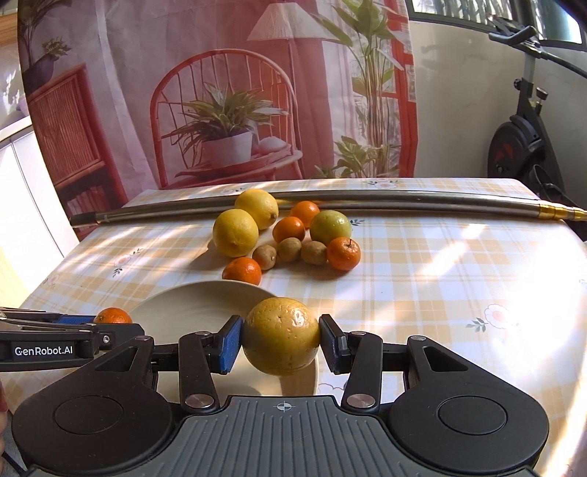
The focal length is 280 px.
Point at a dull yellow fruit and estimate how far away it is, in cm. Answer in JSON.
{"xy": [280, 335], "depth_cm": 12.5}
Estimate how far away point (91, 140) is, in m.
0.55
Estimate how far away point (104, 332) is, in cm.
14.8
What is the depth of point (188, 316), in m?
0.25
